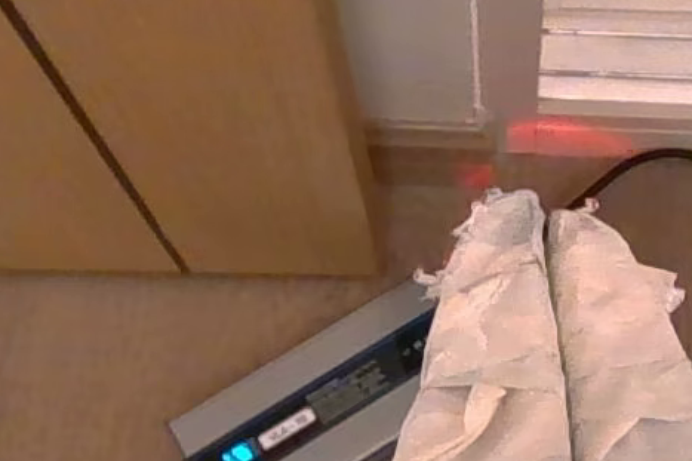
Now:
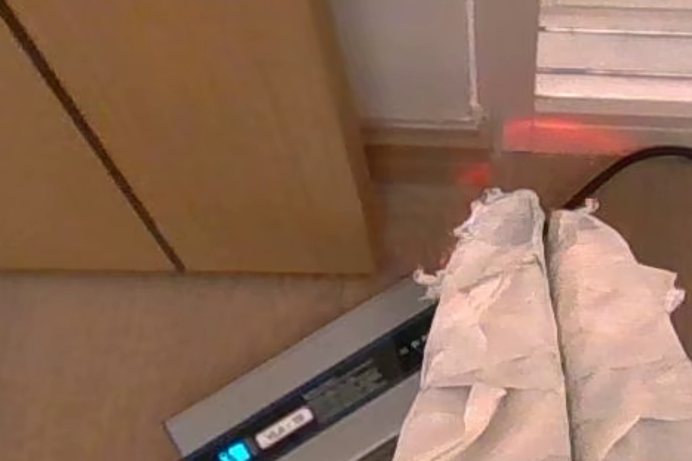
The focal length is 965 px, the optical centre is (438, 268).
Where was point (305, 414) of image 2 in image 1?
[308, 415]
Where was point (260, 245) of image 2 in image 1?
[263, 246]
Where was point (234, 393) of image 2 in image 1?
[238, 394]
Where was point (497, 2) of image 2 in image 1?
[500, 4]
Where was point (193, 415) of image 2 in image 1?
[197, 416]
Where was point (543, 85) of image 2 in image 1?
[546, 87]
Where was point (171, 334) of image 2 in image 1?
[174, 334]
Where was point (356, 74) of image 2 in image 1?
[360, 76]
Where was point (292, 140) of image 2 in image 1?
[296, 141]
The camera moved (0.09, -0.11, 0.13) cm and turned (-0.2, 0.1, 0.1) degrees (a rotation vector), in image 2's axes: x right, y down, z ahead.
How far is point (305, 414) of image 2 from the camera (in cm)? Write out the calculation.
In image 1: (308, 415)
Lens distortion: small
Corrected for the turn = (308, 415) rotated by (0.2, -0.1, -0.1) degrees = (307, 412)
Parallax in x = 307 - 305 = 2 px, too small to triangulate
Depth by eye: about 70.0 cm
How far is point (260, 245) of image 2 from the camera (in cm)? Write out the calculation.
In image 1: (263, 246)
Lens distortion: small
Corrected for the turn = (263, 246) rotated by (0.2, -0.1, -0.1) degrees = (261, 243)
Parallax in y = 243 - 245 = -2 px, too small to triangulate
Depth by eye: about 74.0 cm
